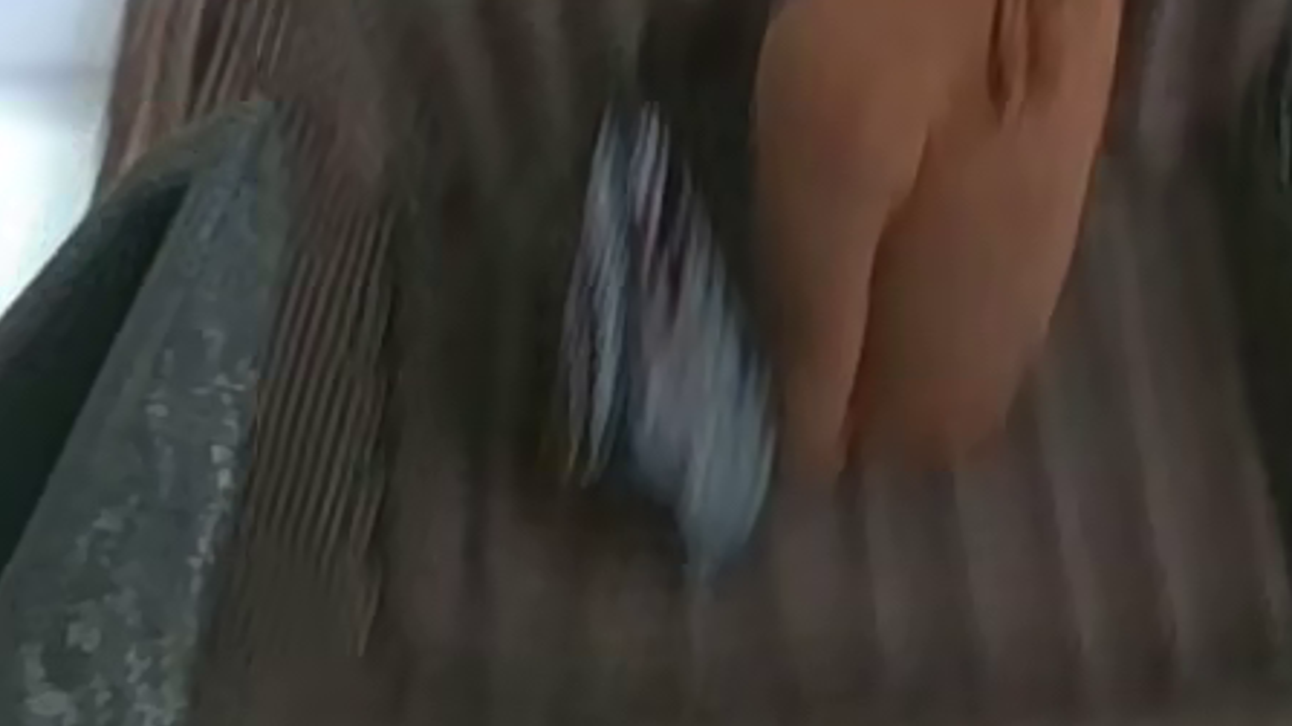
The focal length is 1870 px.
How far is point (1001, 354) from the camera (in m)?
0.415
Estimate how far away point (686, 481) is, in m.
0.354
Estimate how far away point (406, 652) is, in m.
0.409
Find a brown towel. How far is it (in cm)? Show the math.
Pixel: (946, 24)
Opposite edges: (755, 174), (1091, 174)
Span in pixels = 1091 - 755 = 336 px
Real span ≈ 7.0 cm
Depth = focal length × real span / span in pixels = 1870 × 7.0 / 336 = 39.0 cm
